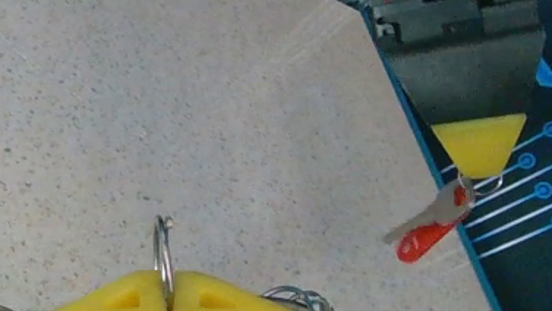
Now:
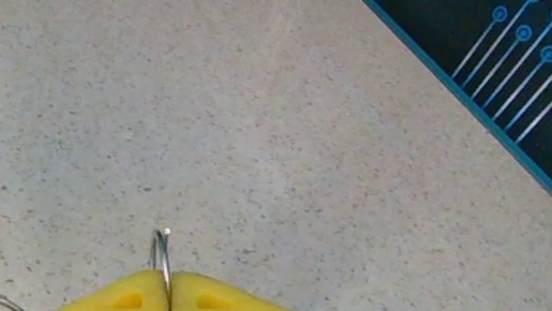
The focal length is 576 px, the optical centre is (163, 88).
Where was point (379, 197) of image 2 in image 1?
[353, 275]
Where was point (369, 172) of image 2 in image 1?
[350, 247]
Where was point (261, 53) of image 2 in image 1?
[282, 88]
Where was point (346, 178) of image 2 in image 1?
[328, 246]
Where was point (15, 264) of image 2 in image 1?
[0, 239]
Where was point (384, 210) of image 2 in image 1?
[354, 291]
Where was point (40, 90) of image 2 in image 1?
[67, 53]
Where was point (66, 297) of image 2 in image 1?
[42, 291]
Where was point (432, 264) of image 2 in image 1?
out of view
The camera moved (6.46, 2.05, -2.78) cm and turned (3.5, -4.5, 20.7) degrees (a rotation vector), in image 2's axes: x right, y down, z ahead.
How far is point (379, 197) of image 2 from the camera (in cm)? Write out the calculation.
Same point in image 1: (353, 275)
Lens distortion: small
Without the rotation = (353, 275) rotated by (-3.5, 4.5, -20.7) degrees = (472, 228)
Disparity in x = 472 - 379 = 93 px
Pixels from centre = 472 - 163 = 309 px
Depth = (focal length * move right - pixels from centre * move ahead) / disparity = (576 * 6.46 - 309 * (-2.78)) / 93 = (3720.96 - (-859.02)) / 93 = 4579.98 / 93 = 49.2 cm
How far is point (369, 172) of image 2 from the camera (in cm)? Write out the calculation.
Same point in image 1: (350, 247)
Lens distortion: small
Without the rotation = (350, 247) rotated by (-3.5, 4.5, -20.7) degrees = (457, 202)
Disparity in x = 457 - 369 = 88 px
Pixels from centre = 457 - 163 = 294 px
Depth = (focal length * move right - pixels from centre * move ahead) / disparity = (576 * 6.46 - 294 * (-2.78)) / 88 = (3720.96 - (-817.32)) / 88 = 4538.28 / 88 = 51.6 cm
